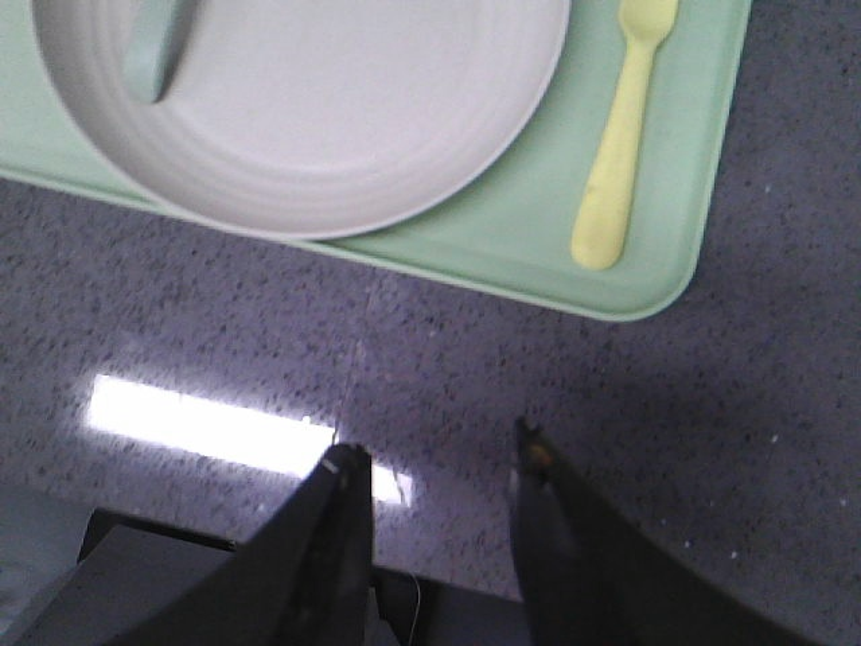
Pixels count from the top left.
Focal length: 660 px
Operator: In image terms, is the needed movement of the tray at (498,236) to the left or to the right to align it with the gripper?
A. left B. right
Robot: A
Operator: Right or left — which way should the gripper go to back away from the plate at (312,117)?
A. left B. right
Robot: B
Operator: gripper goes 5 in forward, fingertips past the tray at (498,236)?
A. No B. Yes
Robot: A
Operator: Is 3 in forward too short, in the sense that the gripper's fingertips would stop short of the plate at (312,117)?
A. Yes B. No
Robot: A
